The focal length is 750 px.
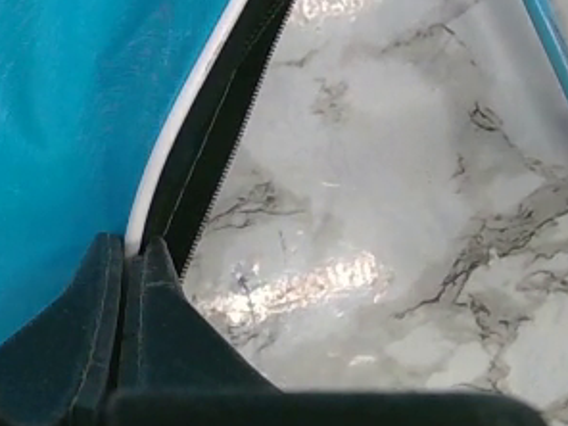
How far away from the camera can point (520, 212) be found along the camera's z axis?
0.981 ft

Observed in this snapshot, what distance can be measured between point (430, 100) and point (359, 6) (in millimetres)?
43

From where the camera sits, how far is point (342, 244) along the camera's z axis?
10.80 inches

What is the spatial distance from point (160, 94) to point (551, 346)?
0.702 feet

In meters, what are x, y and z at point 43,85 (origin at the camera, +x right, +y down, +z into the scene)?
(-0.051, -0.027, 0.153)

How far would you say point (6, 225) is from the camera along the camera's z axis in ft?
0.496

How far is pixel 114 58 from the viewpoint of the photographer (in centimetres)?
15.3

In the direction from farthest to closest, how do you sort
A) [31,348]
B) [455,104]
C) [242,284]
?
[455,104] → [242,284] → [31,348]

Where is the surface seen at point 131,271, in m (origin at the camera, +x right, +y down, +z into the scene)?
(-0.025, 0.010, 0.122)

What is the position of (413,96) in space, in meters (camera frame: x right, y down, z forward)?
(0.046, -0.042, 0.281)

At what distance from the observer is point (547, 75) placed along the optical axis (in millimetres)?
300

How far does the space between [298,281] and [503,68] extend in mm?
112

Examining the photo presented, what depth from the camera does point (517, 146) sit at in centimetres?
29.7

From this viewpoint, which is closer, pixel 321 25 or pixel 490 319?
pixel 321 25

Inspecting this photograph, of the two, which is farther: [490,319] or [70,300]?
[490,319]

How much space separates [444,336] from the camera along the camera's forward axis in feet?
0.953

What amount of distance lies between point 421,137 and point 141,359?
0.696 ft

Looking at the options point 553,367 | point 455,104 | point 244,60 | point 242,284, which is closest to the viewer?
point 244,60

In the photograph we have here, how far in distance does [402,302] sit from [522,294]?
50mm

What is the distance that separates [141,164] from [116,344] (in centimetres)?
6.1

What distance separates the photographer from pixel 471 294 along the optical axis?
0.962ft

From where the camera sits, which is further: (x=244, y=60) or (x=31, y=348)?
(x=244, y=60)

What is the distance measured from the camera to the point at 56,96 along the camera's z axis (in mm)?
152
